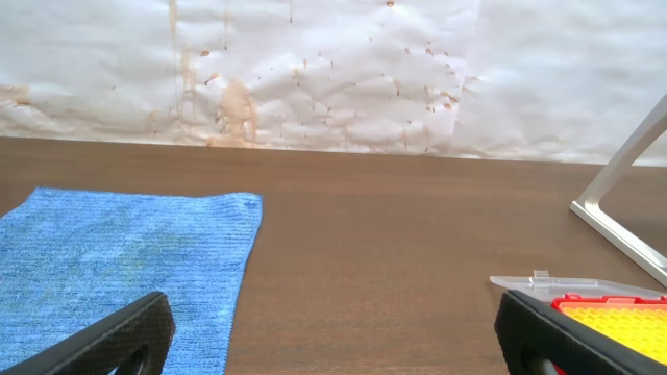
Operator: How far should I advance the hand so its fingertips are level with the cloth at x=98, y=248?
Robot: Approx. 21cm.
Operator: How far left/right must the TCP travel to sit in line with the cloth?
Robot: Left: 26cm.
